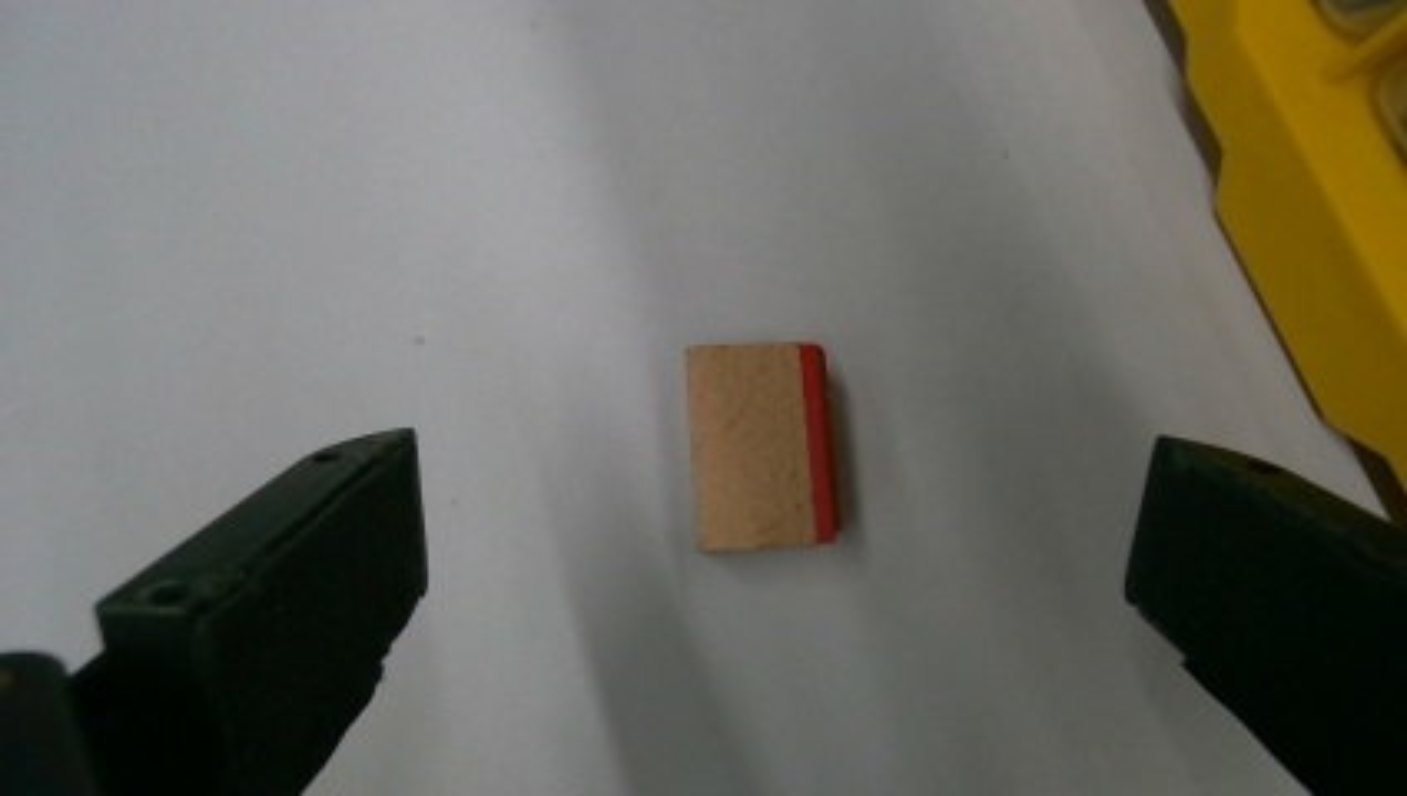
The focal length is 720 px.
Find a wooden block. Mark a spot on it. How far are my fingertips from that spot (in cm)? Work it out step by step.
Where the fingertips would meet: pixel (759, 439), depth ≈ 11.2 cm
Wooden block: pixel (764, 446), depth ≈ 12.2 cm
Forward = object depth - fingertip depth = 12.2 - 11.2 = 1.0 cm
Right of the fingertips ≈ 0.2 cm
Down from the fingertips ≈ 0.2 cm
Total distance = √(forward² + right² + down²) = √(1.0² + 0.2² + 0.2²) = 1.0 cm
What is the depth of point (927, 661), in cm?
13.0
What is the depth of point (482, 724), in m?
0.127
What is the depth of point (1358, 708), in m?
0.062
